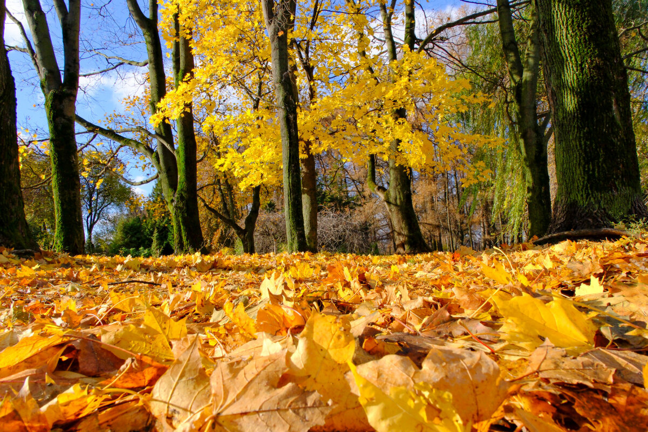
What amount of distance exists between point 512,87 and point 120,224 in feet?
95.1

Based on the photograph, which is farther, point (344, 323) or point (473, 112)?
point (473, 112)

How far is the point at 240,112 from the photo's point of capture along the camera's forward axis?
10930mm

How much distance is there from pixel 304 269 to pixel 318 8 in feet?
25.0

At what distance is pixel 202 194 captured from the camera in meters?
19.6

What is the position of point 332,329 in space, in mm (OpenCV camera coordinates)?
(12, 166, 488)

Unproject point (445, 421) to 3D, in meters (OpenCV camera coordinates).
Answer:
(0.14, 0.24, 0.39)

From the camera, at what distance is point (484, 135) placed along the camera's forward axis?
8.72m

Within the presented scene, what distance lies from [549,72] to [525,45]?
578cm

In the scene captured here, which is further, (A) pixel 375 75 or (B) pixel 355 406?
(A) pixel 375 75

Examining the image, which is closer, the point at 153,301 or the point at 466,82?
the point at 153,301

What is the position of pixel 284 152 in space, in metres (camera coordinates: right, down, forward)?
(-0.71, -1.15, 6.05)

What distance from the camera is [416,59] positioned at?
7441 mm

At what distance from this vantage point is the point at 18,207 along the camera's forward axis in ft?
14.8

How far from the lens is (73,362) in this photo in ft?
2.38

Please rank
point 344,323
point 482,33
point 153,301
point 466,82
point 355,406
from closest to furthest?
point 355,406 → point 344,323 → point 153,301 → point 466,82 → point 482,33

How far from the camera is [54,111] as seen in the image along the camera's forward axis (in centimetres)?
600

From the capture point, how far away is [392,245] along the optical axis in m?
23.5

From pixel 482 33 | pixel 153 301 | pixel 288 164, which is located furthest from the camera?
pixel 482 33

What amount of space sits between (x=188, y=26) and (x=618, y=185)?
8.81 metres

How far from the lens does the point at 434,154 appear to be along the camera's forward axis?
9.50 metres

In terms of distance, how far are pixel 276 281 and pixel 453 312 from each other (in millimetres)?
612

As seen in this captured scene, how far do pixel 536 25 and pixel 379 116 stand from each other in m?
3.88
